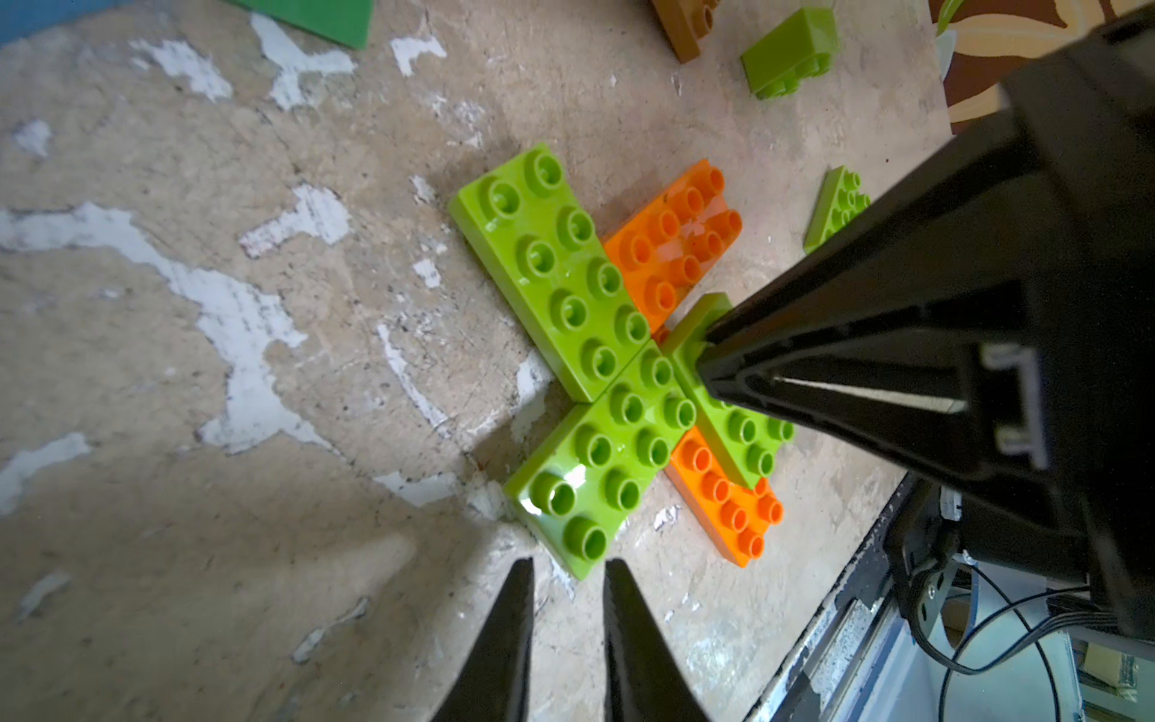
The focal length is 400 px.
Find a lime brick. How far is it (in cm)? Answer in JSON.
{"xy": [743, 434], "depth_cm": 14.9}
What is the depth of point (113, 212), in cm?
7.9
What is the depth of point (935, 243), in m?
0.074
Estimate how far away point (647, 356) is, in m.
0.127
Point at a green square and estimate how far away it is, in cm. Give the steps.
Location: (523, 221)
Opposite edges: (494, 171), (622, 368)
Size in the image = √((622 - 494)² + (368 - 171)²) = 235 px
True size ≈ 6.0 cm
Distance = focal length × true size / size in the image = 400 × 6.0 / 235 = 10.2 cm
